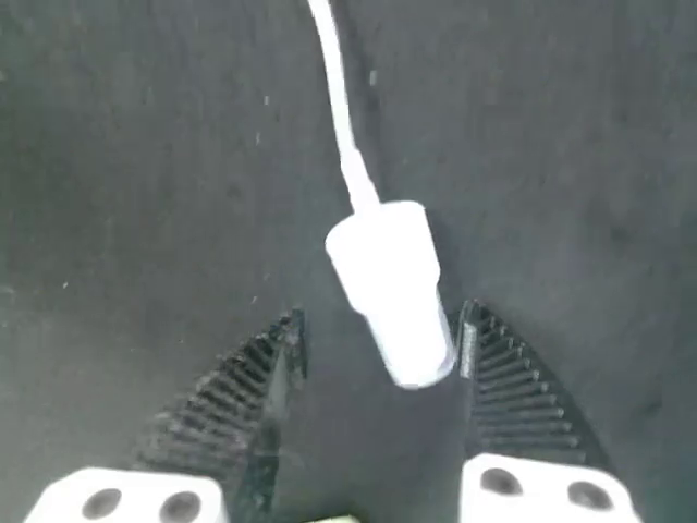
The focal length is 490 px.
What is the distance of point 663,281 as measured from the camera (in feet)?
0.411

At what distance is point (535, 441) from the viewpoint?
8.5cm

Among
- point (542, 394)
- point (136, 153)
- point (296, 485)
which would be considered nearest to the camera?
point (542, 394)

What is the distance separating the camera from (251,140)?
118 mm

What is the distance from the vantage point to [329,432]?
0.155 m

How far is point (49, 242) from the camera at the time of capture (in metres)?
0.134

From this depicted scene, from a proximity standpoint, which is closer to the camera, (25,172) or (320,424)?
(25,172)

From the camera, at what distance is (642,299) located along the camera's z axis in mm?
128

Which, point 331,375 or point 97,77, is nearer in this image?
point 97,77

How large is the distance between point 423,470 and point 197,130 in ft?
0.401

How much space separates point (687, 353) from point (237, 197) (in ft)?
0.414

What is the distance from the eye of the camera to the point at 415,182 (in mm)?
120

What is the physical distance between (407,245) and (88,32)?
8.7cm

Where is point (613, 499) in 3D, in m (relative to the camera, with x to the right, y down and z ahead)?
(0.040, 0.036, 0.073)

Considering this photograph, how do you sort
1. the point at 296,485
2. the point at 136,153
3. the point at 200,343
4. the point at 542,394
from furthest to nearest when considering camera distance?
the point at 296,485 → the point at 200,343 → the point at 136,153 → the point at 542,394

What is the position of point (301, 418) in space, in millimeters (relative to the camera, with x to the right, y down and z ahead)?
(-13, 51, 154)

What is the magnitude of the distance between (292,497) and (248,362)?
8.6 cm

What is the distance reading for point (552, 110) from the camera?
110 millimetres

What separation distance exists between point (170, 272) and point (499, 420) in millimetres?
92

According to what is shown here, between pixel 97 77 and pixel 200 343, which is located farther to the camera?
pixel 200 343

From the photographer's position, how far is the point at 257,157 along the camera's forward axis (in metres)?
0.120

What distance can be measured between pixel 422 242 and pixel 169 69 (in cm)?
7.0

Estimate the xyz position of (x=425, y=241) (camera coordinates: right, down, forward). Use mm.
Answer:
(20, -3, 118)
